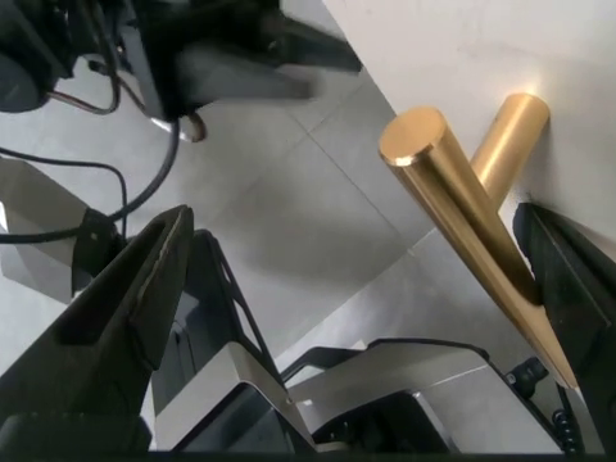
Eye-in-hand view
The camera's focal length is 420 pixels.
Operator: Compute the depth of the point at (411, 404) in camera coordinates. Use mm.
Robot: around 545 mm
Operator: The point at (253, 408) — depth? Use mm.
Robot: around 365 mm
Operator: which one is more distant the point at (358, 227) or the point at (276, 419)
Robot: the point at (358, 227)
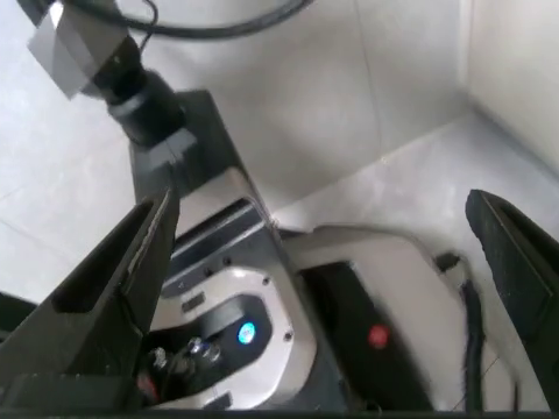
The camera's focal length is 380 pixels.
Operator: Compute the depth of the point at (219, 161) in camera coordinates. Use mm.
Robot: around 507 mm
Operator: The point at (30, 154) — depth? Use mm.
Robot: around 720 mm
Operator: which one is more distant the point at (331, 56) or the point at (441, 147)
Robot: the point at (441, 147)
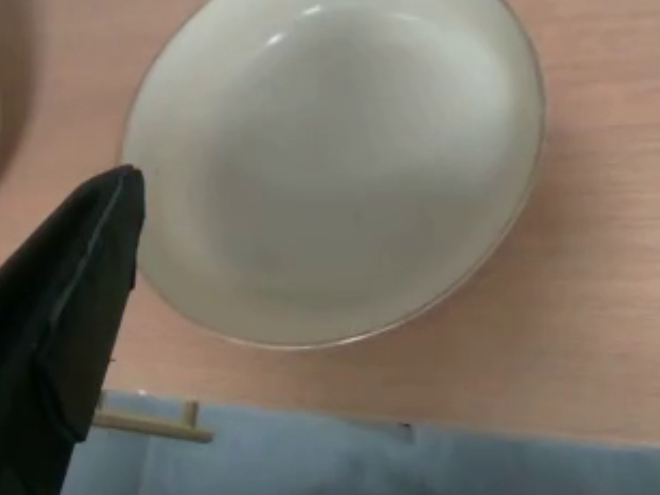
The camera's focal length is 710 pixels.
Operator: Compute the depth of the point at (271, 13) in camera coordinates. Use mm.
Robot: around 270 mm
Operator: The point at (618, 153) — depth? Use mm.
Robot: around 223 mm
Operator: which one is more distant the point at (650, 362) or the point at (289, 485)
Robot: the point at (289, 485)
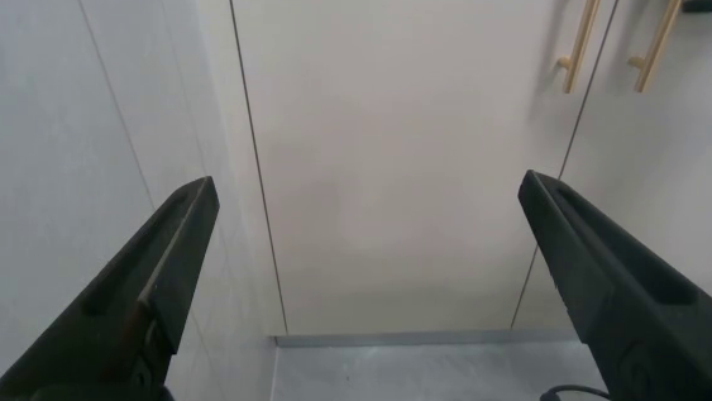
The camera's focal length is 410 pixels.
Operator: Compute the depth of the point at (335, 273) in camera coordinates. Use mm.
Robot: around 636 mm
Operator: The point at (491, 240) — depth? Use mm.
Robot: around 618 mm
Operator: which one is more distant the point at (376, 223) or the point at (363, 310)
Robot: the point at (363, 310)
